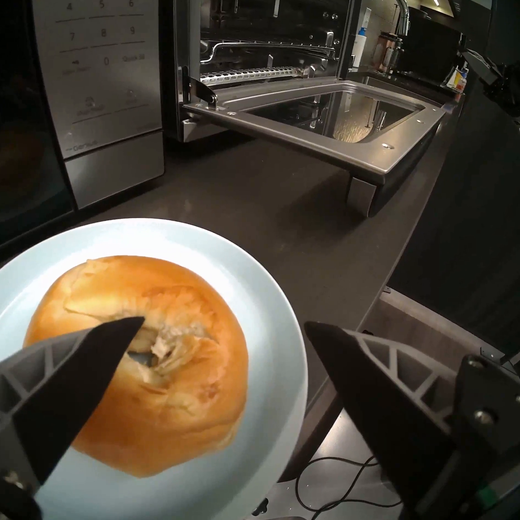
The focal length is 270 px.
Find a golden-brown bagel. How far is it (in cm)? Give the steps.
Location: (178, 299)
Endpoints: (94, 259), (192, 459)
Apparent size = √((192 - 94)² + (459 - 259)²) = 223 px
Real size ≈ 9.0 cm
Depth = focal length · real size / apparent size = 270 · 9.0 / 223 = 10.9 cm
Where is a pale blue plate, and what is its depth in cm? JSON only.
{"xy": [272, 308], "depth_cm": 15.4}
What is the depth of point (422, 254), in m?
1.09
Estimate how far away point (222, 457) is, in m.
0.11
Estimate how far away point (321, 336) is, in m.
0.10
